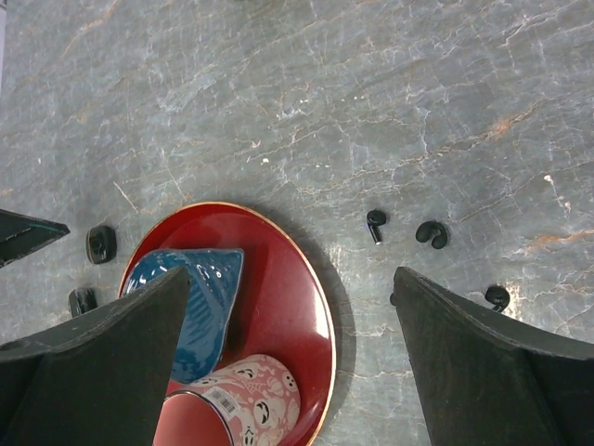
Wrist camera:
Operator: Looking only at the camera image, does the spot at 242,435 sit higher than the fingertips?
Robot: no
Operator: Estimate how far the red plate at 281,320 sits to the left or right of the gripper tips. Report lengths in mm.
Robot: left 12mm
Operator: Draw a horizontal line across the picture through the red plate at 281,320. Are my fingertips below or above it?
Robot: above
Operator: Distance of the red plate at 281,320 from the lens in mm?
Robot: roughly 382mm
